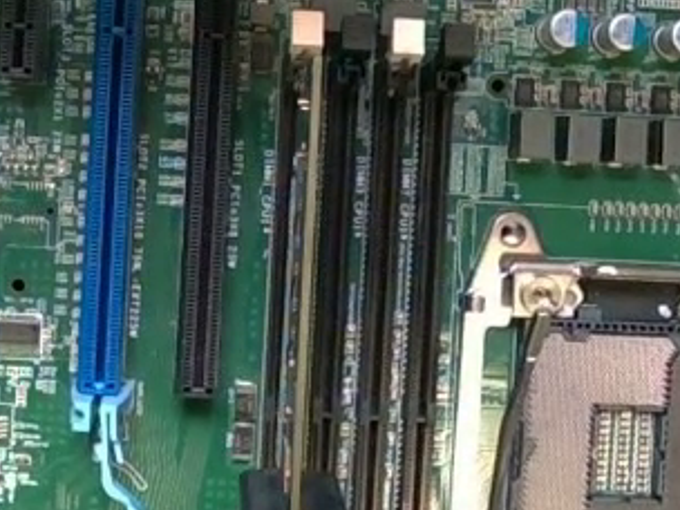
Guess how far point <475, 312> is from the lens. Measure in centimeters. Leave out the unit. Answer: 20.2
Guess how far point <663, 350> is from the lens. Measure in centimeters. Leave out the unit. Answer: 20.9
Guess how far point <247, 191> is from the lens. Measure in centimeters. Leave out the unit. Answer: 19.2
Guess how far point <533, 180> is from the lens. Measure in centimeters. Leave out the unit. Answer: 20.1
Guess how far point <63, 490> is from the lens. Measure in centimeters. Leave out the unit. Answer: 19.2
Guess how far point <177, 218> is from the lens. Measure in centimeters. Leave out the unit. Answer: 19.0
